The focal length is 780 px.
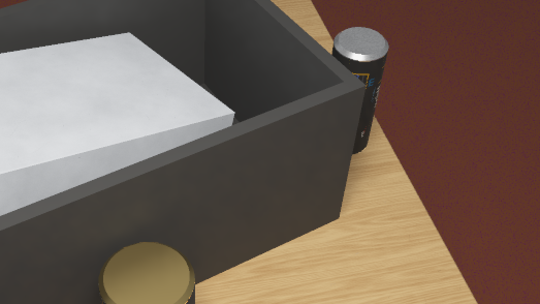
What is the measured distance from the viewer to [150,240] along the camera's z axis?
2.080 feet

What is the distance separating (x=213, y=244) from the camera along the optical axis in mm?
690

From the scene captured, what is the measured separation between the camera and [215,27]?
84.4 centimetres

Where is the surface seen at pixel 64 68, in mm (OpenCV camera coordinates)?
(-187, -76, 700)

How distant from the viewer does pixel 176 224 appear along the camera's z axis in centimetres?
64.1

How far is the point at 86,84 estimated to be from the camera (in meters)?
0.686

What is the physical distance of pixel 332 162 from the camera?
2.348ft

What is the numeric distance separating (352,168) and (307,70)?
0.163 meters

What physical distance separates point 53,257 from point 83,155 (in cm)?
8.3

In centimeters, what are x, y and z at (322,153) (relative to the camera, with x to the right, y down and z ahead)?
(4.6, 0.2, 69.7)

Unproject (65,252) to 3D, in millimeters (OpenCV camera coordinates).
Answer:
(-156, 77, 583)

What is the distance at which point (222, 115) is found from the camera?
69.5cm

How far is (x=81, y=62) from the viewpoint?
2.353ft

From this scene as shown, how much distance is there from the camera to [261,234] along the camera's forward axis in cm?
72.4
